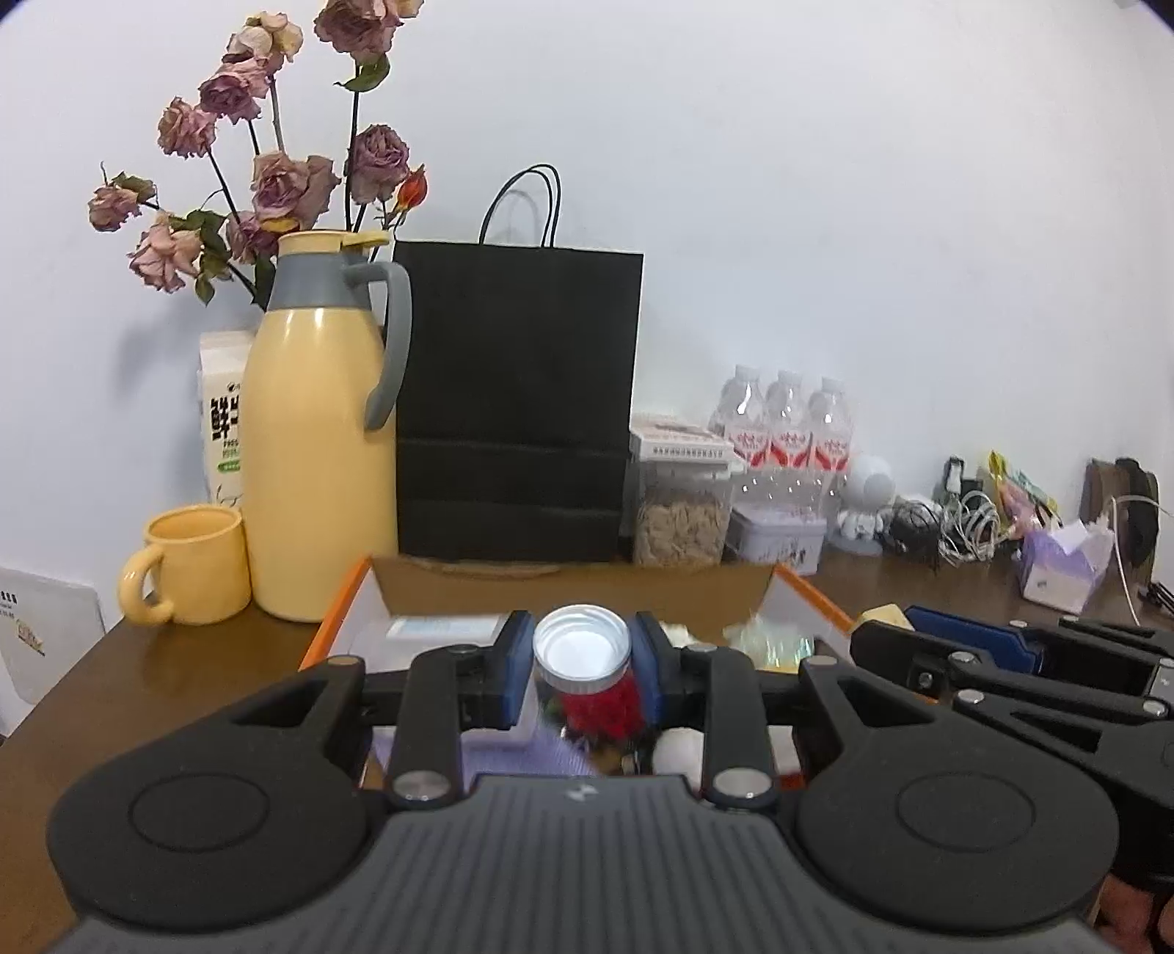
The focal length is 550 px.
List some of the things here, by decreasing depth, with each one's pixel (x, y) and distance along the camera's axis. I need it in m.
- plastic water bottle: [830, 420], 0.667 m
- plastic water bottle: [739, 417], 0.661 m
- plastic water bottle: [790, 445], 0.653 m
- white plastic box: [758, 533], 0.583 m
- clear plastic food container: [682, 516], 0.571 m
- black paper bag: [513, 403], 0.541 m
- white carton: [223, 355], 0.432 m
- dried pink rose: [380, 156], 0.390 m
- dried pink rose: [247, 241], 0.377 m
- yellow thermos jug: [326, 364], 0.372 m
- dried pink rose: [290, 194], 0.363 m
- yellow mug: [194, 557], 0.357 m
- dried pink rose: [162, 253], 0.336 m
- dried pink rose: [186, 130], 0.333 m
- dried pink rose: [232, 93], 0.288 m

